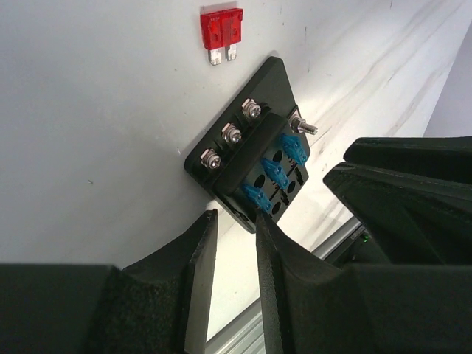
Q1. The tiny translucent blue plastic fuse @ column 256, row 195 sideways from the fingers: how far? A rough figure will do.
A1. right by 15 mm

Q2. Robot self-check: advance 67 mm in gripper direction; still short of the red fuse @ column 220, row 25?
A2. no

